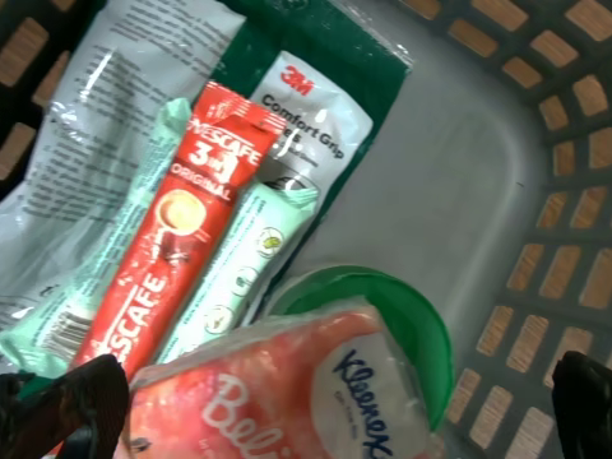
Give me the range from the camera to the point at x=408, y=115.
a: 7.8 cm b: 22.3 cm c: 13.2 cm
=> b: 22.3 cm
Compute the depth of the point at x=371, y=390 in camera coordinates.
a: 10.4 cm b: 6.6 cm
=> a: 10.4 cm
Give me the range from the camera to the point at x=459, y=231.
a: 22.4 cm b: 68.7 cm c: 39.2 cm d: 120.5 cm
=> a: 22.4 cm
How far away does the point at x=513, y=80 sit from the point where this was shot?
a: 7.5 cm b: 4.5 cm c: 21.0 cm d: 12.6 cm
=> c: 21.0 cm
